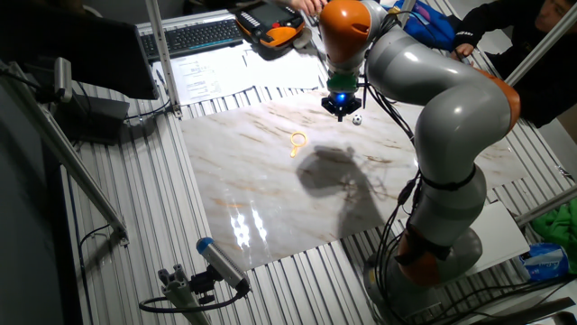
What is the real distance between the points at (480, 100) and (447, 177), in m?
0.16
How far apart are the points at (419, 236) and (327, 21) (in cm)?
55.2
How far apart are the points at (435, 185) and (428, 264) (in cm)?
21.0
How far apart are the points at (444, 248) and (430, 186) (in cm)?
15.7
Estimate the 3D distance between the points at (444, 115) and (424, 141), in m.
0.06
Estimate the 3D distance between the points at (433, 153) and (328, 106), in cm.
55.8
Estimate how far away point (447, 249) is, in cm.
92.3
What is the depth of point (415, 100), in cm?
88.8
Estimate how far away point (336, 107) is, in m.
1.28
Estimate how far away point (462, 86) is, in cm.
79.4
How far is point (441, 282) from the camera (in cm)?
96.9
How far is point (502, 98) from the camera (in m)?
0.76
